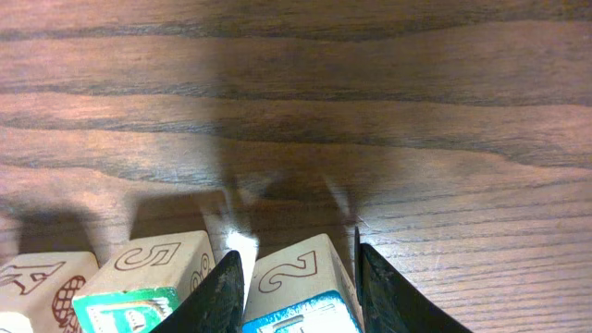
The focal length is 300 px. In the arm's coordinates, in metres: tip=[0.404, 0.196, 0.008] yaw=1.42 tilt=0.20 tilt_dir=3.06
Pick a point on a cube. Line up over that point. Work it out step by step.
Cube: pixel (301, 301)
Where the gripper would land: (292, 275)
Offset right in the image ≈ 0.003 m
Offset up in the image ≈ 0.002 m
Image right, in the arm's axes = (cos(yaw), sin(yaw)) = (cos(1.42), sin(1.42)) = (0.150, 0.989)
Image up, in the arm's axes = (-sin(yaw), cos(yaw)) = (-0.989, 0.150)
Move = offset right * image right + offset up * image up = 0.003 * (0.150, 0.989) + 0.002 * (-0.989, 0.150) = (-0.002, 0.003) m
New position = tip + move = (0.404, 0.196) + (-0.002, 0.003) = (0.402, 0.199) m
Distance to move = sqrt((-0.002)^2 + 0.003^2) = 0.004 m
Lined up to begin with (within 0.02 m)? 0.004 < 0.02, so yes
